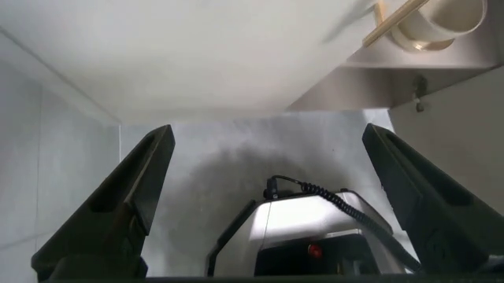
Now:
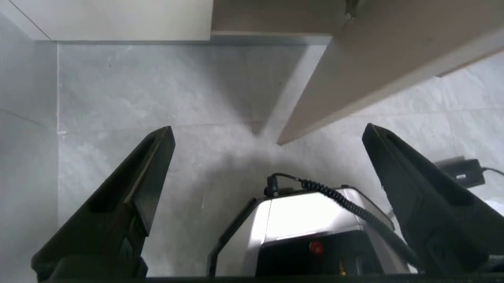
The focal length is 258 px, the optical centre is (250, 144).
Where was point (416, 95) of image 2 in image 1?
hidden
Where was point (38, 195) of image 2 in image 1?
out of view
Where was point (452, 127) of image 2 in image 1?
hidden
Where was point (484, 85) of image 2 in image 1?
out of view
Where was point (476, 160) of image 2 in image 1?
out of view
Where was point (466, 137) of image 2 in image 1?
out of view
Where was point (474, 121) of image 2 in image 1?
out of view
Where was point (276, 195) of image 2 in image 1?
on the gripper
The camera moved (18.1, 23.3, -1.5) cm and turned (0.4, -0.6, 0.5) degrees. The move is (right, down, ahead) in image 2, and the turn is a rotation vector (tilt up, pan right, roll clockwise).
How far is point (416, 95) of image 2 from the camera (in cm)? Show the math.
Same point in image 1: hidden, so can't triangulate
Estimated depth ≈ 95.8 cm
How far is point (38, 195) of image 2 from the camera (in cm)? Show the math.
Same point in image 1: out of view, so can't triangulate
Estimated depth ≈ 59.5 cm
